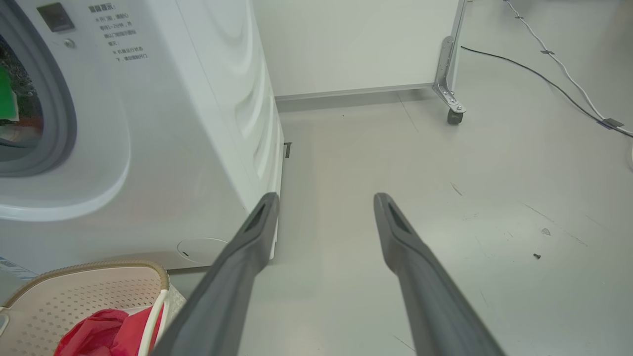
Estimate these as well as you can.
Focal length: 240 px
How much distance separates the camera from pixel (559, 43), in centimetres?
~124.1 centimetres

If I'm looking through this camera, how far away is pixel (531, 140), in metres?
~0.723 metres

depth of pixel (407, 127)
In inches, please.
~32.5 inches

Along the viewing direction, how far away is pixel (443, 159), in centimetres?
~70.2 centimetres

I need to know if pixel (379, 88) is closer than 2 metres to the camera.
yes

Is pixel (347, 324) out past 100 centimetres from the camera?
no

